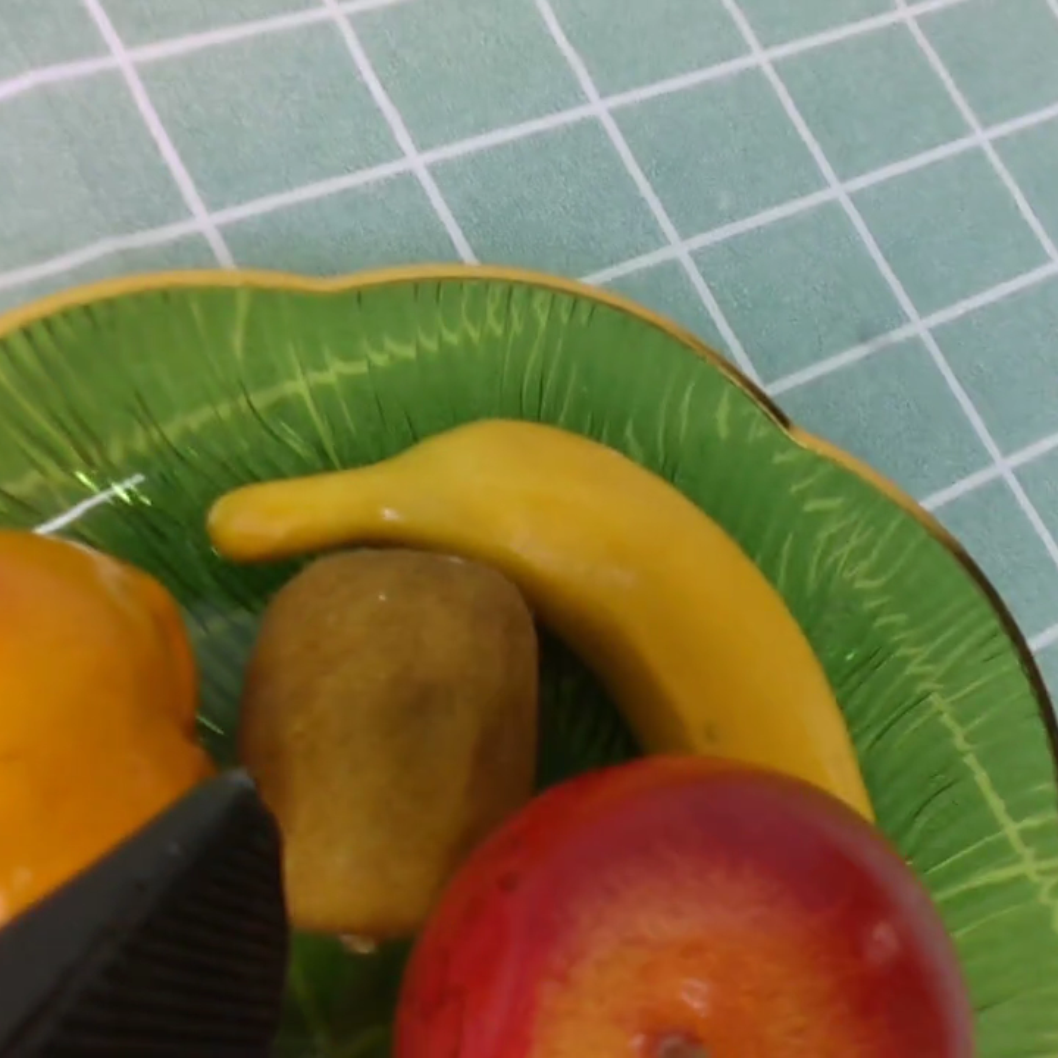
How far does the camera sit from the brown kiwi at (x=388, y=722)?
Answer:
Approx. 0.206 meters.
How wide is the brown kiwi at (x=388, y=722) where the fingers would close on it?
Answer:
Approx. 0.046 meters.
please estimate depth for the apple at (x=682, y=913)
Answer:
Approx. 0.163 meters.
